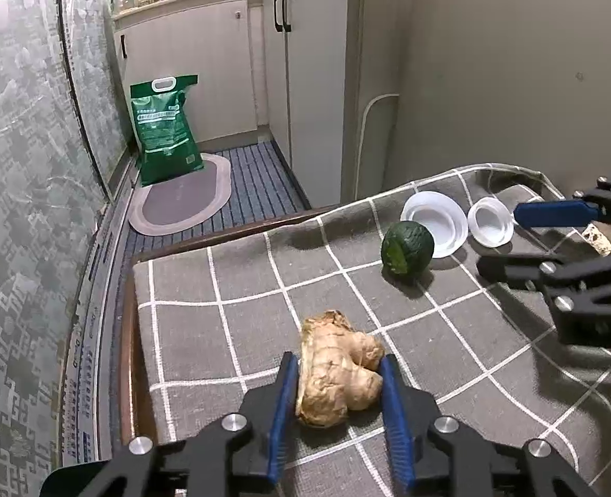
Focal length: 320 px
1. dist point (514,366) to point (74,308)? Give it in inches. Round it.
roughly 29 inches
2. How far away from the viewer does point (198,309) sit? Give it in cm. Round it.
It's about 14 centimeters away.
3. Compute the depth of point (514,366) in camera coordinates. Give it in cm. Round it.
That's 11 centimeters.
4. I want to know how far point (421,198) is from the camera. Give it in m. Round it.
0.18 meters from the camera.
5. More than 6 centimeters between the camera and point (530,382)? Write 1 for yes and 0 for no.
1
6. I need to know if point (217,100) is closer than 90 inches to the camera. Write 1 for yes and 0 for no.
1
